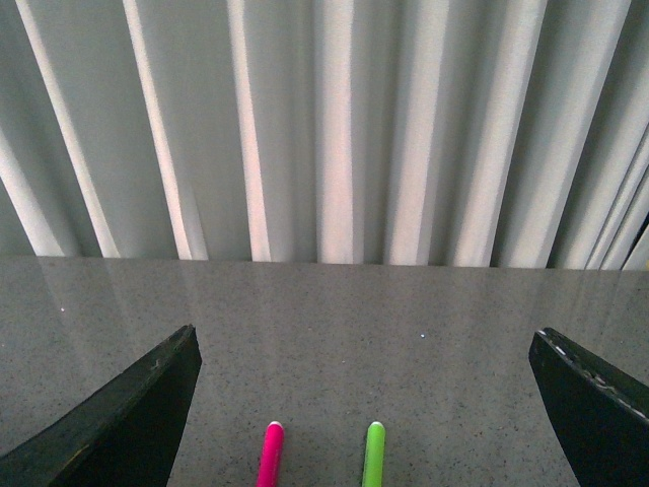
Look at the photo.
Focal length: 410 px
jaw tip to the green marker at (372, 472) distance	0.299 m
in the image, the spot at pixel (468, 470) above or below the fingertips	below
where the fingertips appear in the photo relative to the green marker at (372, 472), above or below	above
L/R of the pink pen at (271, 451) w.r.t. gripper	left
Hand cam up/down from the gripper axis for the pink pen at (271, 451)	down
